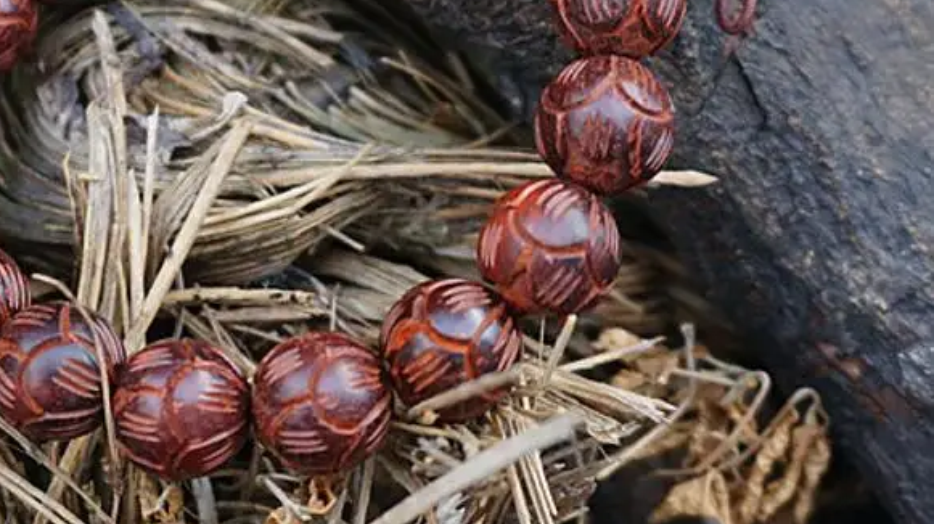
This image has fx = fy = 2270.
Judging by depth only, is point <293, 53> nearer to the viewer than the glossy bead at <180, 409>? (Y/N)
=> N.
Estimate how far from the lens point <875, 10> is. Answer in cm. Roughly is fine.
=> About 21 centimeters from the camera.
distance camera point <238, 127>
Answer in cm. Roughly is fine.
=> Point <238, 127> sits about 21 centimeters away.
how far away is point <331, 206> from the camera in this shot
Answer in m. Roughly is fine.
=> Looks like 0.21 meters.
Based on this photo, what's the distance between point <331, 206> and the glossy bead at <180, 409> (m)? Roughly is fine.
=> Roughly 0.03 meters.
